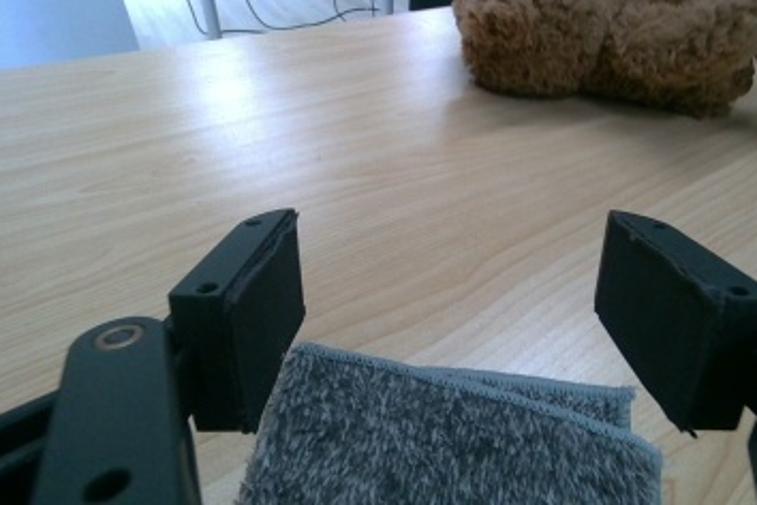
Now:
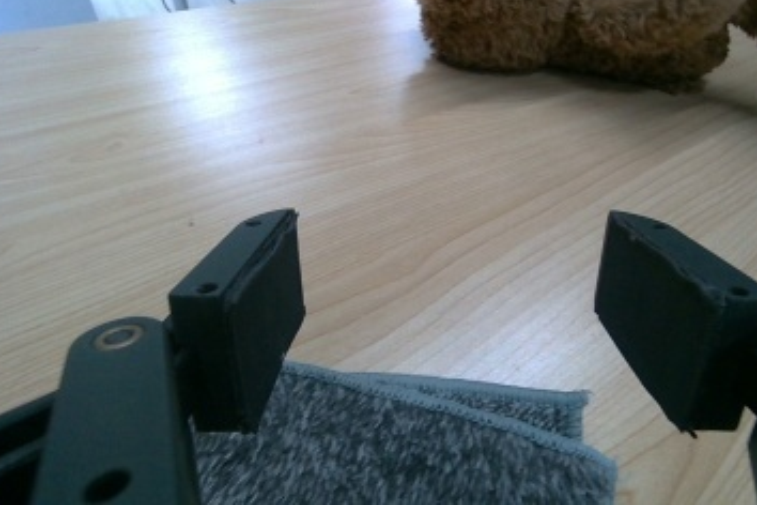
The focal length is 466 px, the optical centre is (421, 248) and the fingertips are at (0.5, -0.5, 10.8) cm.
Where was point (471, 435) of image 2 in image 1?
[532, 422]
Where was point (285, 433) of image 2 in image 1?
[368, 416]
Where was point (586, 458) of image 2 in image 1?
[636, 445]
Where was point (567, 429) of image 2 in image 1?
[617, 419]
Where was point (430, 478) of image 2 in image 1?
[497, 458]
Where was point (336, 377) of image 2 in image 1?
[408, 370]
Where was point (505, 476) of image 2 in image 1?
[563, 458]
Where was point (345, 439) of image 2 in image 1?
[420, 424]
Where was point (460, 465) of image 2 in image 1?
[523, 448]
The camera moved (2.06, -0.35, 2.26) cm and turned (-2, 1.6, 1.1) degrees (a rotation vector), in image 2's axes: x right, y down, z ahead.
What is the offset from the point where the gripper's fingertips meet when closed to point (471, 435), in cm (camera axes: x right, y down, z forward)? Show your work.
Match in image 1: (532, 422)
Lens distortion: small
Without the rotation = (532, 422) rotated by (2, -1.6, -1.1) degrees = (520, 401)
Parallax in x = 520 - 471 = 49 px
Pixels from centre = 520 - 421 = 99 px
Depth = (focal length * move right - pixels from centre * move ahead) / parallax = (466 * 2.06 - 99 * 2.26) / 49 = (959.96 - 223.74) / 49 = 736.22 / 49 = 15.0 cm
Right of the camera = (x - centre x) * depth / focal length = (471 - 421) * 15.0 / 466 = 1.6 cm
Down from the camera = (y - centre y) * depth / focal length = (435 - 248) * 15.0 / 466 = 6.0 cm
From the fingertips = (right, down, depth) - fingertips = (1.6, 6.0, 15.0) - (0.5, -0.5, 10.8) = (1.1, 6.5, 4.2) cm
Between the fingers? no
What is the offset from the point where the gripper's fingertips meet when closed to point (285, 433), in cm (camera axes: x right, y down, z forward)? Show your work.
Match in image 1: (368, 416)
Lens distortion: small
Without the rotation = (368, 416) rotated by (2, -1.6, -1.1) degrees = (359, 399)
Parallax in x = 359 - 285 = 74 px
Pixels from centre = 359 - 421 = -62 px
Depth = (focal length * move right - pixels from centre * move ahead) / parallax = (466 * 2.06 - (-62) * 2.26) / 74 = (959.96 - (-140.12)) / 74 = 1100.08 / 74 = 14.9 cm
Right of the camera = (x - centre x) * depth / focal length = (285 - 421) * 14.9 / 466 = -4.3 cm
Down from the camera = (y - centre y) * depth / focal length = (433 - 248) * 14.9 / 466 = 5.9 cm
From the fingertips = (right, down, depth) - fingertips = (-4.3, 5.9, 14.9) - (0.5, -0.5, 10.8) = (-4.8, 6.4, 4.1) cm
Between the fingers? no
